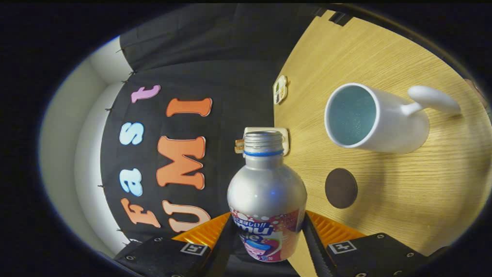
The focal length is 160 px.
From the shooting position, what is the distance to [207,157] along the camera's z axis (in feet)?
2.298

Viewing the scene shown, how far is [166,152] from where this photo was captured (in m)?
0.684

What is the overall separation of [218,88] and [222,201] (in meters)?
0.618

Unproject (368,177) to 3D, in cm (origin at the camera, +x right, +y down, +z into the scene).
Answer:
(13.7, 4.6, 13.4)

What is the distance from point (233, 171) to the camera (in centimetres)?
70.6

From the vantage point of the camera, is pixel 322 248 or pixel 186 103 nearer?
pixel 322 248

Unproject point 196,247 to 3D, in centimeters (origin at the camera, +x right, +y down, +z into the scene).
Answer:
(-3.0, 6.8, 6.6)

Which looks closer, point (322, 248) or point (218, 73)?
point (322, 248)

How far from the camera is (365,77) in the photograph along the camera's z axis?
0.147 meters

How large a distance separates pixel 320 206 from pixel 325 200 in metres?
0.021

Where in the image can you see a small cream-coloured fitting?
(280,89)

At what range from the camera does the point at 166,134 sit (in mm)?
696

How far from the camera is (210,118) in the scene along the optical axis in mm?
722

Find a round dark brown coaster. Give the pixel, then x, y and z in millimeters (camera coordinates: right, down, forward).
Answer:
(341,188), at (132, 76, 180)

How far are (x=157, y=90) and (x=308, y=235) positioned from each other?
2.980 feet

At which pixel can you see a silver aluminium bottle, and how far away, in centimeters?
[267, 196], 9.2 centimeters

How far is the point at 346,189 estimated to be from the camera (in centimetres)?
16.8

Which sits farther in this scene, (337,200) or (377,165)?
(337,200)

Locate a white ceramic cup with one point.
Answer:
(376, 120)

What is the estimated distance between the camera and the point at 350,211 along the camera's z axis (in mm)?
149

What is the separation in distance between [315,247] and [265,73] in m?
0.835

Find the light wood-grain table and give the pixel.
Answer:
(415, 190)
